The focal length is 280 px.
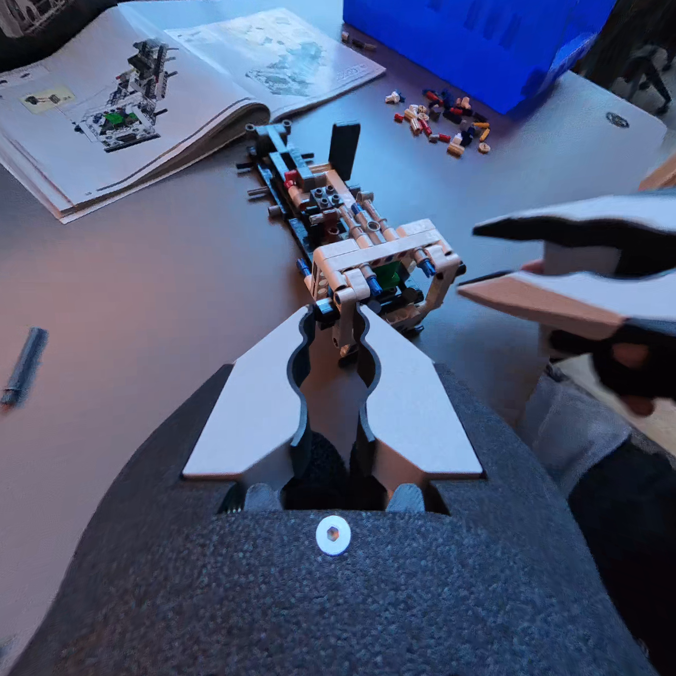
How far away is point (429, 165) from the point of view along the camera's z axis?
0.284 metres

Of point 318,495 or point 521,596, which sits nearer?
point 521,596

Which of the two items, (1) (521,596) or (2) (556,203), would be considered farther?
(2) (556,203)

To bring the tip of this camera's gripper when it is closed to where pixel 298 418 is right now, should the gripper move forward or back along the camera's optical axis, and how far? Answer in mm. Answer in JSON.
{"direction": "back", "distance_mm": 76}

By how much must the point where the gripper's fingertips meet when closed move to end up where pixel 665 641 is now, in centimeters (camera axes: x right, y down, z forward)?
(20.5, 20.5, 2.5)

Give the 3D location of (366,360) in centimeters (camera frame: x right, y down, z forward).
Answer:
(1.1, 0.8, 10.5)

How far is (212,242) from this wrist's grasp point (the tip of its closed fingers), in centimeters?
12.0

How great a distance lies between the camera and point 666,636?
0.179 meters

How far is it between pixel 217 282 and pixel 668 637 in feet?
1.207

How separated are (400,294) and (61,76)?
1.161ft

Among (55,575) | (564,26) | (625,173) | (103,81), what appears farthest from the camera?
(625,173)

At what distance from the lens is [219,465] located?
65 mm

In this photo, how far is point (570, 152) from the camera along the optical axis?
1.099 feet

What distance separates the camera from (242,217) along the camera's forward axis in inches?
8.67

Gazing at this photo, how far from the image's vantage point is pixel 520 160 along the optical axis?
0.312 m

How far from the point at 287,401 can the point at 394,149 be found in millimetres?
302

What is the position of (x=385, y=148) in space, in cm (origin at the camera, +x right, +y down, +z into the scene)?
(4.7, -19.0, 28.4)

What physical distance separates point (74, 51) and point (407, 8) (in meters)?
0.355

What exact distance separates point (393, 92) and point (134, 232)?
312 mm

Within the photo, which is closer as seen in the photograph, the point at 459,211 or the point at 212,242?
the point at 212,242

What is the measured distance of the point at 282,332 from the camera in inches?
4.38

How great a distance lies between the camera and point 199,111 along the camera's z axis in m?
0.235

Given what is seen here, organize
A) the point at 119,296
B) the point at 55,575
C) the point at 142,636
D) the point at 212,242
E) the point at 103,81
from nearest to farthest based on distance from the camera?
the point at 142,636, the point at 55,575, the point at 119,296, the point at 212,242, the point at 103,81

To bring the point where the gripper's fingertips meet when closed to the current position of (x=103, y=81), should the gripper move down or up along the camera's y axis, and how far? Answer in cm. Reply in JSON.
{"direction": "up", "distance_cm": 20.8}

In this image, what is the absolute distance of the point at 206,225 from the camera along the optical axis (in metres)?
0.212

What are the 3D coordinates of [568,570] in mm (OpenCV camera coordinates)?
(40, 40, 49)

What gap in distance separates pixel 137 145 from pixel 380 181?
0.664 ft
